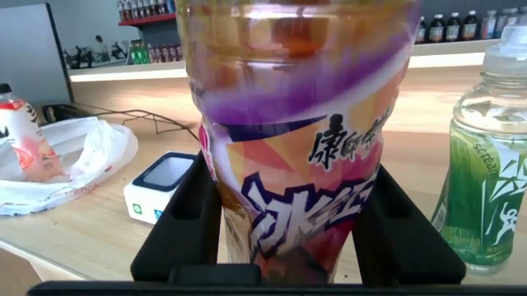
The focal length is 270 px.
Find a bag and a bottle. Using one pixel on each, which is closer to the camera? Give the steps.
Bag: pixel (94, 144), depth ≈ 60.3 cm
Bottle: pixel (474, 218), depth ≈ 25.1 cm
Depths: 25.1 < 60.3
Closer: bottle
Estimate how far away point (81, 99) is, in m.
1.002
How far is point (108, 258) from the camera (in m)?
0.367
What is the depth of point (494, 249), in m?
0.257
